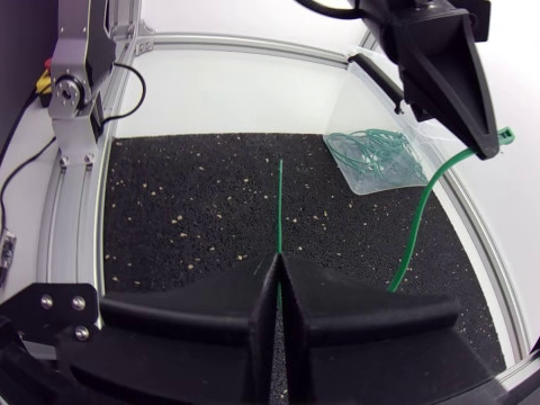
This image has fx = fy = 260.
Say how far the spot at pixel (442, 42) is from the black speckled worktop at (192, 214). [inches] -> Approx. 11.6 inches.
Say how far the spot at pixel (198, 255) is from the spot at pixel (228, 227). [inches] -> Approx. 2.0 inches.
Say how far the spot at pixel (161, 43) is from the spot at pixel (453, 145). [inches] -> Approx. 30.3 inches.
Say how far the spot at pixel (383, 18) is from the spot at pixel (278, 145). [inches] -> Approx. 12.0 inches.
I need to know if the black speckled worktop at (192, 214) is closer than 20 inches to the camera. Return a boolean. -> True
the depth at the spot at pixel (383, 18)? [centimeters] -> Approx. 10.6 centimeters.
